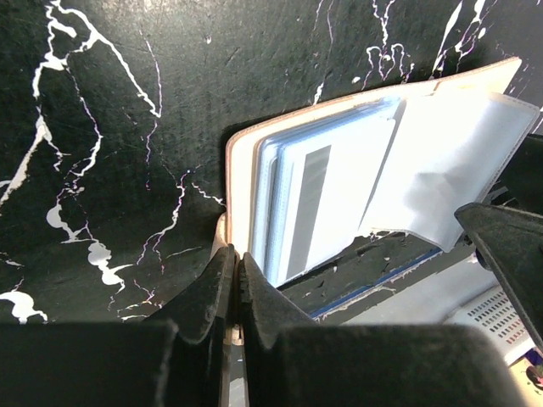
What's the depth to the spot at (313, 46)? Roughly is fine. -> 0.13 m
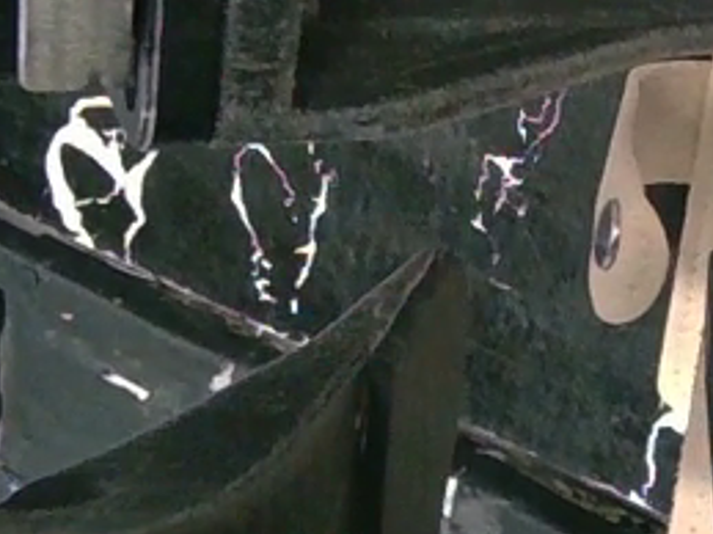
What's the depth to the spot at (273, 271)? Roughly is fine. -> 0.25 m
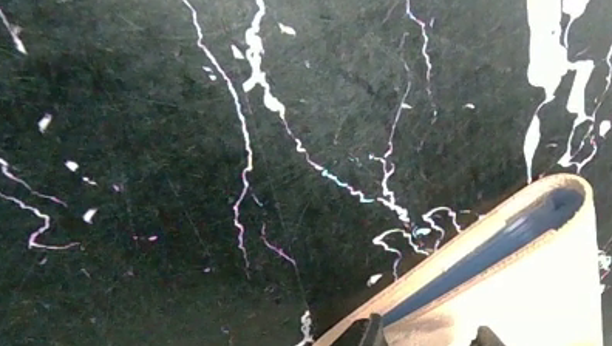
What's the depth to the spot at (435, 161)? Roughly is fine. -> 0.14 m
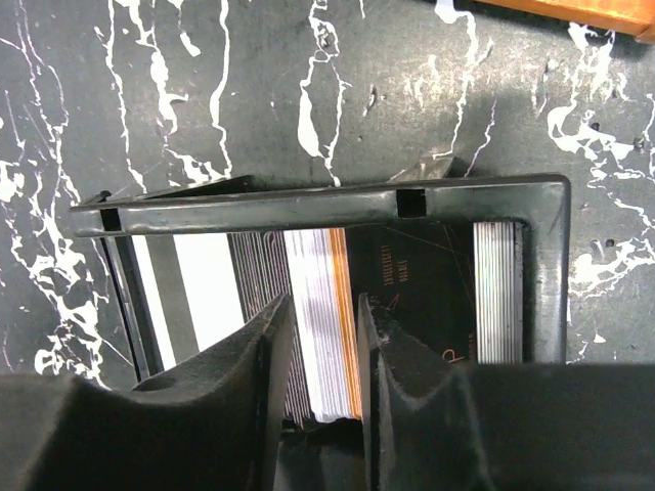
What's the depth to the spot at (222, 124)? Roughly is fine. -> 0.20 m
